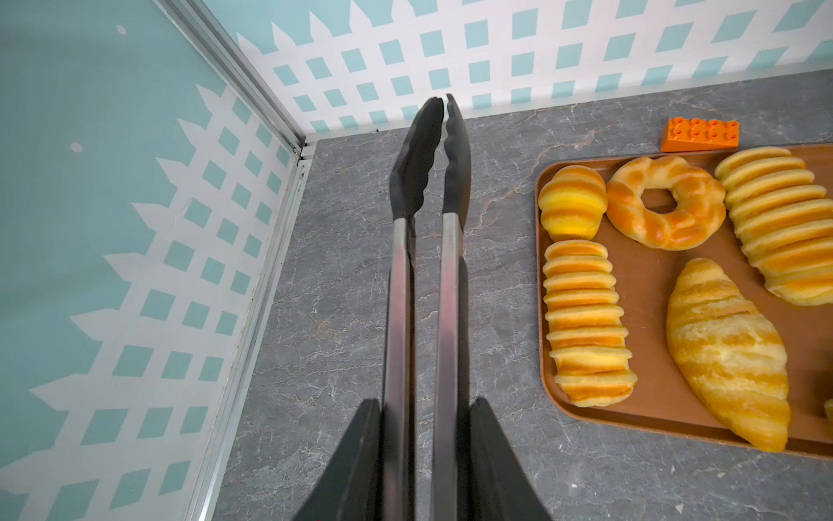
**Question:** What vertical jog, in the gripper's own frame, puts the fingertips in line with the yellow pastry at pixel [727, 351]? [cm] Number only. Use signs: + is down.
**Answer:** 8.0

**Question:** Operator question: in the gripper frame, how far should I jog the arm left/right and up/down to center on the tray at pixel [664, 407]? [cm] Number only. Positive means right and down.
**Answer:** [21.6, 14.4]

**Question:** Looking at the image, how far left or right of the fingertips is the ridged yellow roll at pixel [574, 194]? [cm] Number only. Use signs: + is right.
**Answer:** 16.2

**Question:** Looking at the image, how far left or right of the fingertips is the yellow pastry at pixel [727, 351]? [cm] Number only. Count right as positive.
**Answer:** 24.0

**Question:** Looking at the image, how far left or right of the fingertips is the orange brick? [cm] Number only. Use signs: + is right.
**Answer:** 31.0

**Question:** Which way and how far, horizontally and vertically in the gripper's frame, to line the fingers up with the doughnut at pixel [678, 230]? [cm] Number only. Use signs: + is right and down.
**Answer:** [25.5, 2.4]

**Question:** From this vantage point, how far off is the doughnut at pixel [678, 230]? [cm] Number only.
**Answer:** 28.7

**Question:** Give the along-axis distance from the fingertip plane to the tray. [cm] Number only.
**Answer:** 10.8

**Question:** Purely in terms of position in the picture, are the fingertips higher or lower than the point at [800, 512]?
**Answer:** higher

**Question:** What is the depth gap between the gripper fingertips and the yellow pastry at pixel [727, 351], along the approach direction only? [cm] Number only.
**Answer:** 10.6

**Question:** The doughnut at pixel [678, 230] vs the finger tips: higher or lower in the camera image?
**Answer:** higher

